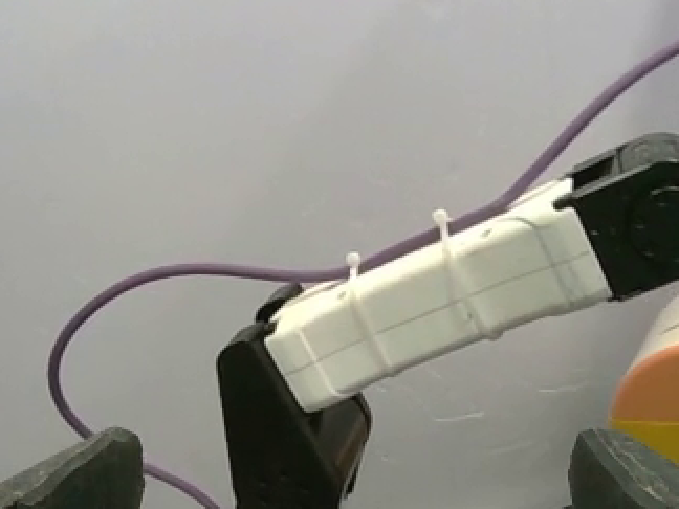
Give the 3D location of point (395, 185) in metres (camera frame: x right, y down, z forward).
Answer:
(0.058, -0.069, 0.853)

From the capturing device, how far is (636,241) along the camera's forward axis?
37.2cm

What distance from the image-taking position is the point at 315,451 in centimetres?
44.7

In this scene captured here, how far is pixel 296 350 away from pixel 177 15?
447mm

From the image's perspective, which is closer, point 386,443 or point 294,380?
point 294,380

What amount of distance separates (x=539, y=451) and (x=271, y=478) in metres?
0.581

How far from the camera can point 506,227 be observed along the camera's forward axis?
1.305ft

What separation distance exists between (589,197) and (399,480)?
0.624 metres

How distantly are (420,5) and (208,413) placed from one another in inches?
18.17

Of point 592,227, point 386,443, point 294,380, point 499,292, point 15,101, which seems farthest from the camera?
point 386,443

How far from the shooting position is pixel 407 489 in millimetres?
931

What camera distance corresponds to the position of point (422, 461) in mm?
927

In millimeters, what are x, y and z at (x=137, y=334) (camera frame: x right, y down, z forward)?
(-200, 80, 830)

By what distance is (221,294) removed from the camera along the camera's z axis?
84.0 centimetres

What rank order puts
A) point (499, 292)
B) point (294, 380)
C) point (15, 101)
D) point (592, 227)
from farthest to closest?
1. point (15, 101)
2. point (294, 380)
3. point (499, 292)
4. point (592, 227)

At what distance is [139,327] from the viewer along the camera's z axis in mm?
830

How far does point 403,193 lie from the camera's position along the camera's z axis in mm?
856

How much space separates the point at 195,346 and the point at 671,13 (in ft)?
1.992

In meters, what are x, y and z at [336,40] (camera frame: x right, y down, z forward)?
(-0.001, -0.201, 0.813)

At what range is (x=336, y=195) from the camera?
842 mm

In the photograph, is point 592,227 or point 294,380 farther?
point 294,380

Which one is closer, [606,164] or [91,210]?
[606,164]

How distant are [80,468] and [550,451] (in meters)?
0.913
